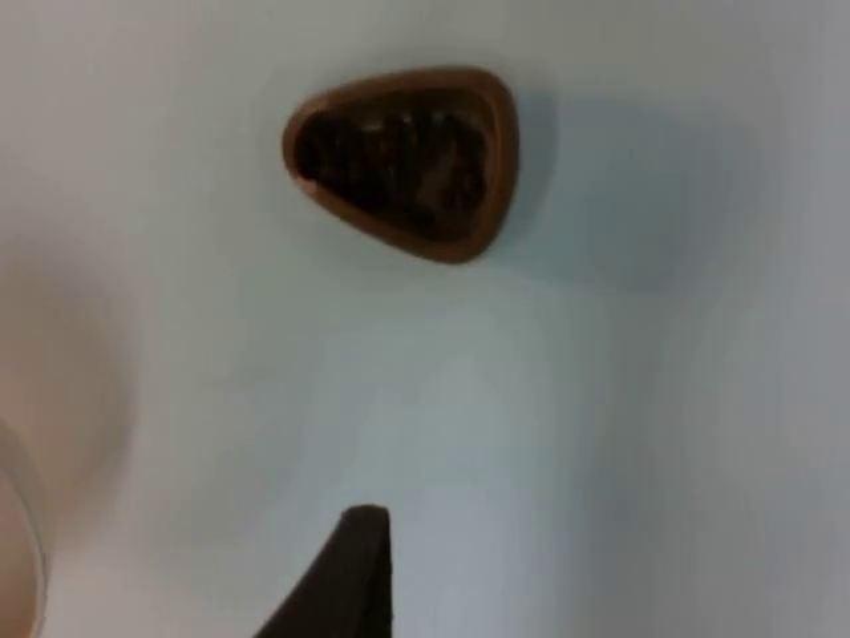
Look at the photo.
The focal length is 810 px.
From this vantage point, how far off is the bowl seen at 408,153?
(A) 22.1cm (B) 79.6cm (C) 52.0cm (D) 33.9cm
(D) 33.9cm

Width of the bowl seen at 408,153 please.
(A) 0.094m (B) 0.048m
(A) 0.094m

